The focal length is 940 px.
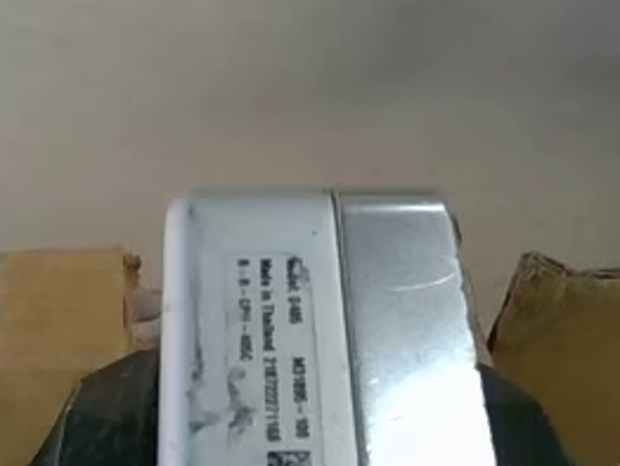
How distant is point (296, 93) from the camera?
190mm

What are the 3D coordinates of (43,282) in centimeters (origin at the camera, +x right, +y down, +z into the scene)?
(-3.4, 0.6, 11.4)

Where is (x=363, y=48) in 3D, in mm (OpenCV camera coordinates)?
(10, -38, 201)

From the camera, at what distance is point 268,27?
20.2cm

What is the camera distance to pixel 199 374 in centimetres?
6.4

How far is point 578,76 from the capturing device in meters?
0.202

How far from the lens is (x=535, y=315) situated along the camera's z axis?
0.327ft

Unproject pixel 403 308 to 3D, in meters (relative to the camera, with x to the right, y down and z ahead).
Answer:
(0.007, 0.006, 0.070)

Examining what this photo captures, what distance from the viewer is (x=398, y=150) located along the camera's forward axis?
0.183 meters

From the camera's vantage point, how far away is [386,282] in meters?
0.071

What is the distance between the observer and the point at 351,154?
0.181m

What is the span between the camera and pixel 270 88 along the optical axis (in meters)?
0.191
